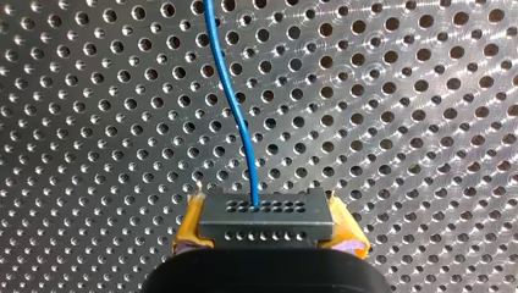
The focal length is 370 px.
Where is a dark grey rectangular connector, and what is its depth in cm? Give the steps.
Location: (290, 221)
Edges: (200, 217), (331, 217)
Size in the image = 331 - 200 = 131 px
Real size ≈ 4.1 cm
Distance = focal length × real size / size in the image = 370 × 4.1 / 131 = 11.6 cm
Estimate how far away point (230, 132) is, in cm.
26.8
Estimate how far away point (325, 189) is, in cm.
28.0
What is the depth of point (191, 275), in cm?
7.6
